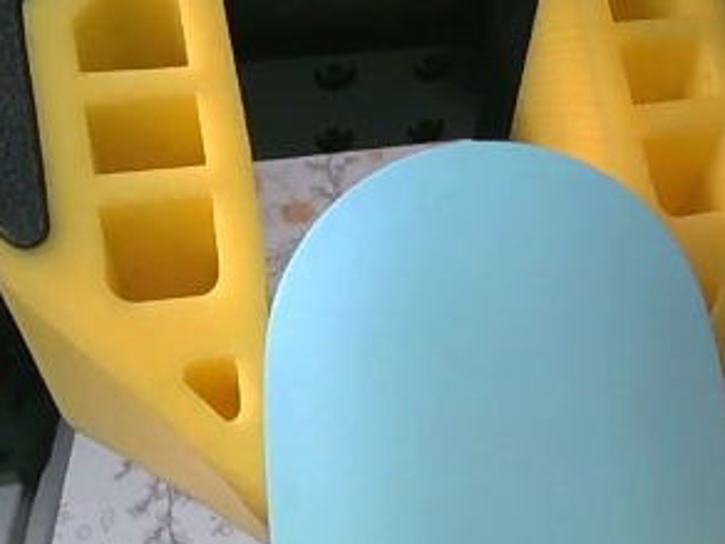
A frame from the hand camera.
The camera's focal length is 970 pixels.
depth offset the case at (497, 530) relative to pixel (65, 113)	-21 millimeters
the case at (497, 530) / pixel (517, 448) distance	7 millimeters
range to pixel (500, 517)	76 millimeters
